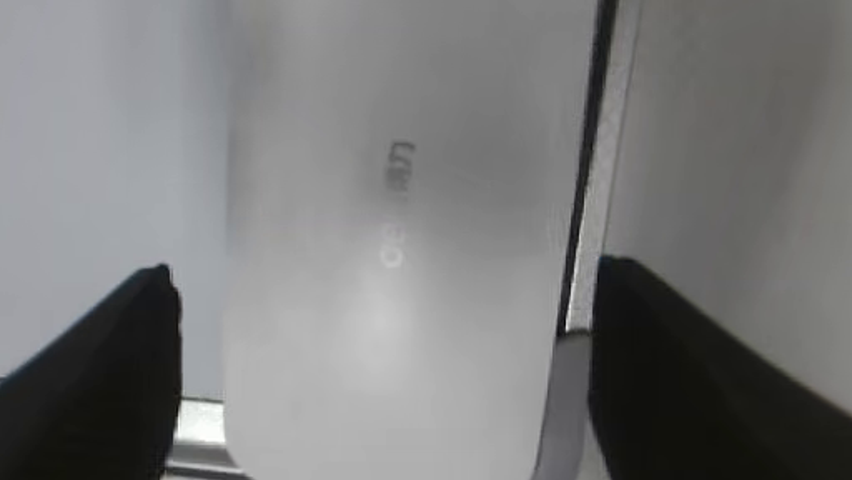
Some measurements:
(1) How far ahead, along the approach direction, is the eraser at pixel x=411, y=145 from the gripper fingers? Roughly is fine. Spell it out.
Solution: Three centimetres
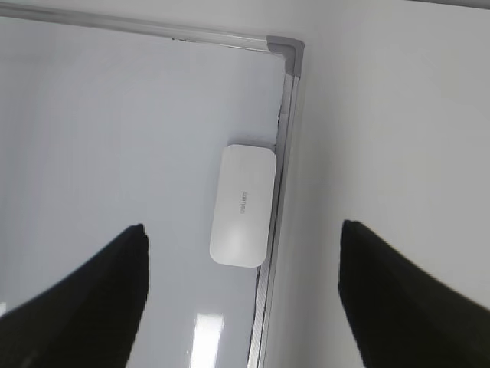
(2) How far ahead, along the approach direction, is the eraser at pixel x=243, y=205 from the gripper fingers? Roughly is fine. Spell it out.
Solution: Twenty-six centimetres
